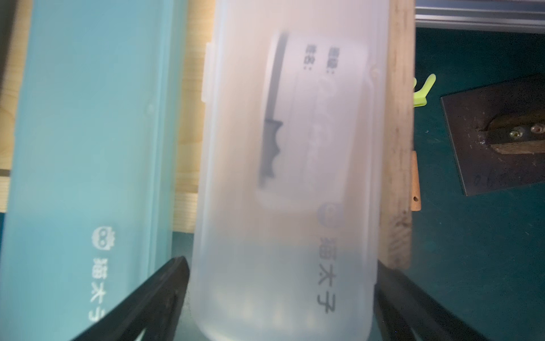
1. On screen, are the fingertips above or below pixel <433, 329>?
above
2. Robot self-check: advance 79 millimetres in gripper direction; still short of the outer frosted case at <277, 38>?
no
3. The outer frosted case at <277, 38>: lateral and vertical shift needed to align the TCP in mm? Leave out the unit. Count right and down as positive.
[1, -96]
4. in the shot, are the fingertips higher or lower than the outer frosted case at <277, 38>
lower
